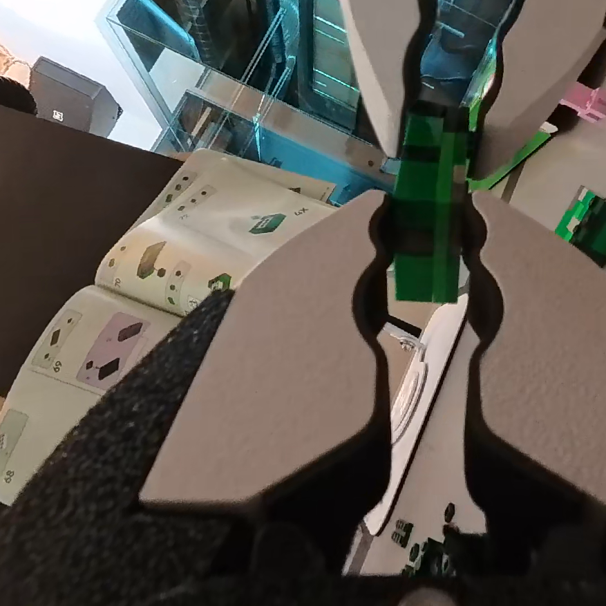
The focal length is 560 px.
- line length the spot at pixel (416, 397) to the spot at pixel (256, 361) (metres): 0.464
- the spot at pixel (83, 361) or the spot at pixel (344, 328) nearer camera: spot at pixel (344, 328)
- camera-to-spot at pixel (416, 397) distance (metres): 0.528
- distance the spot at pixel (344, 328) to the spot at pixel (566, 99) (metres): 0.344
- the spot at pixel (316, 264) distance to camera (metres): 0.103
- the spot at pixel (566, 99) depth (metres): 0.346
